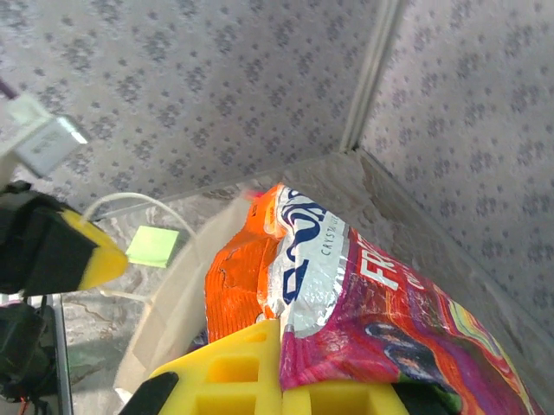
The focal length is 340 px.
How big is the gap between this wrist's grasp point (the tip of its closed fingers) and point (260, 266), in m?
0.021

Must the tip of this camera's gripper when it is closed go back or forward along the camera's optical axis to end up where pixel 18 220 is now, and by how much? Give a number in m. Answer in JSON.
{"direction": "forward", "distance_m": 0.123}

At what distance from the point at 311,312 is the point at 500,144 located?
0.648m

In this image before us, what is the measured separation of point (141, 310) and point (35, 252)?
1.129ft

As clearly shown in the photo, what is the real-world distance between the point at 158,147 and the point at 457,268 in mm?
636

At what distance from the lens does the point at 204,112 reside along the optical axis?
2.189 feet

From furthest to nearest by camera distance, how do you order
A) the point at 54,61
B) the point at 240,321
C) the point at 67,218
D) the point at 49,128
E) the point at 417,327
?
the point at 54,61, the point at 67,218, the point at 49,128, the point at 240,321, the point at 417,327

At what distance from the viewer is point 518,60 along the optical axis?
1.711 feet

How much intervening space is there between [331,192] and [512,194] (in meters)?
0.342

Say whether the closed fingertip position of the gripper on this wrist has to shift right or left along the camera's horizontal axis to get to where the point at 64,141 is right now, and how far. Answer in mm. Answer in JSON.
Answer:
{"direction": "left", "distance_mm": 143}

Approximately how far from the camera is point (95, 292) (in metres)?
0.555

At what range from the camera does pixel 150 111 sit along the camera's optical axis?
2.011ft

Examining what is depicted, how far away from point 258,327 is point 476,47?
67.2 cm

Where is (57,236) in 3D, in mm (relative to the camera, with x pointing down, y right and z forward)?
(20, -152, 231)

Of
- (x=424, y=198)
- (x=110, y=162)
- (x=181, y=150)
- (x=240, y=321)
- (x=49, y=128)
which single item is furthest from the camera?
(x=424, y=198)

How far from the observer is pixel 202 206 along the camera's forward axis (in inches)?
27.68

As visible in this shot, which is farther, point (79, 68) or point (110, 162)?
point (110, 162)

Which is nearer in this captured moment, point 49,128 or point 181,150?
point 49,128

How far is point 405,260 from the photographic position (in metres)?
0.656

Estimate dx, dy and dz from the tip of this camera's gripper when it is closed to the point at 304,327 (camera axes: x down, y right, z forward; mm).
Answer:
(-10, 4, -23)

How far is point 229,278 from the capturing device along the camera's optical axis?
107 mm

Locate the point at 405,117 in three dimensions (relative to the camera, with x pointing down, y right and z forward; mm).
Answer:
(-203, 285, 753)

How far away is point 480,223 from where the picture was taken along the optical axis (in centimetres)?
65.7

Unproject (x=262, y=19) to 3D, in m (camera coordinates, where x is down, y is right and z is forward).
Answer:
(-0.332, -0.027, 0.591)

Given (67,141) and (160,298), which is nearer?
(67,141)

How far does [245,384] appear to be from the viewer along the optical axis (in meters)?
0.060

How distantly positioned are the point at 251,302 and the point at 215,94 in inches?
24.20
